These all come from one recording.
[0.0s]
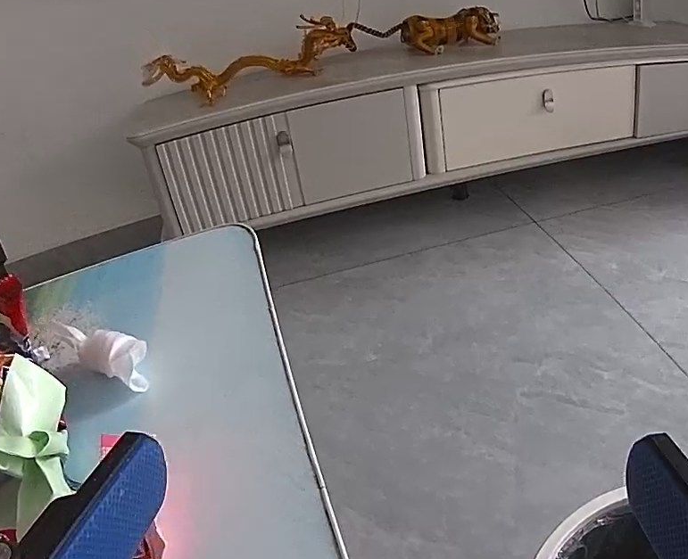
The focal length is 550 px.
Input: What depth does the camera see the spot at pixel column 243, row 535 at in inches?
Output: 9.6 in.
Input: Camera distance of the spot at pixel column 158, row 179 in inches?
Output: The camera is 45.3 in from the spot at pixel column 158, row 179.
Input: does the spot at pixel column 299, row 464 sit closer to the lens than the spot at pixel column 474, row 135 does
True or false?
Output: True.
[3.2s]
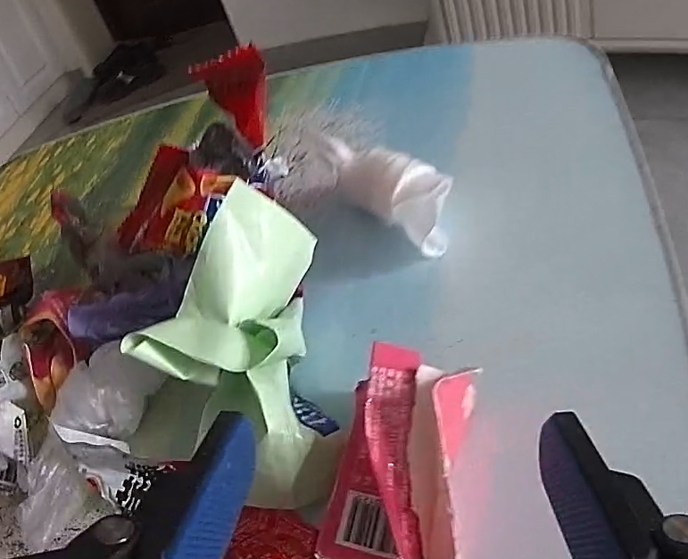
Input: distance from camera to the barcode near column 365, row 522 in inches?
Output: Its depth is about 5.7 in.
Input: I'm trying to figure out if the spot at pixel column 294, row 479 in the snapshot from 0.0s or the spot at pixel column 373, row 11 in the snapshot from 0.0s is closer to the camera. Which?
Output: The spot at pixel column 294, row 479 in the snapshot from 0.0s is closer.
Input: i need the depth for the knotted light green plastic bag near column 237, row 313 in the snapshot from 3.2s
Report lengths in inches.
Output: Maybe 6.7 in.
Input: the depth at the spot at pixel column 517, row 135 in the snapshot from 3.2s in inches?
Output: It's about 10.5 in away.
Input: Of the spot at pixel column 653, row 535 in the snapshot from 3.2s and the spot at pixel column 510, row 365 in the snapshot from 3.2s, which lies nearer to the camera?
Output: Looks like the spot at pixel column 653, row 535 in the snapshot from 3.2s.
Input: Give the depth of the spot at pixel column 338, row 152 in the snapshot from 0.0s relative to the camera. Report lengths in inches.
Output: The depth is 47.4 in.
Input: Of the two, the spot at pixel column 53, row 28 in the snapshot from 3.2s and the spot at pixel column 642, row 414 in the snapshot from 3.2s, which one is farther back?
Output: the spot at pixel column 53, row 28 in the snapshot from 3.2s
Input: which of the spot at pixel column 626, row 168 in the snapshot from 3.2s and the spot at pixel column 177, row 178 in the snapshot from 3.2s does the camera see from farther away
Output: The spot at pixel column 626, row 168 in the snapshot from 3.2s, by depth.
